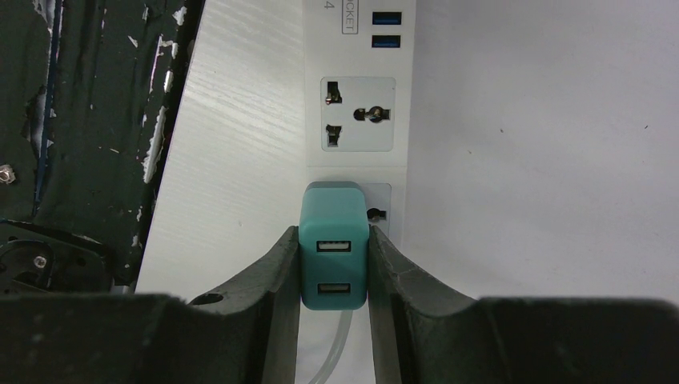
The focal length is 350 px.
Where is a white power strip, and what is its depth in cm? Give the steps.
Location: (359, 31)
Edge pixels: (306, 122), (408, 122)
Size in pixels = 408 - 306 = 102 px
Real size ≈ 4.7 cm
Depth = focal length × real size / size in pixels = 350 × 4.7 / 102 = 16.1 cm
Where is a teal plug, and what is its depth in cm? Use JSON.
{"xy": [333, 220], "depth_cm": 12.4}
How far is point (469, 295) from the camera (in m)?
0.226
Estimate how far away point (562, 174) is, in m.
0.199
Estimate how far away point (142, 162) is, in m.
0.200
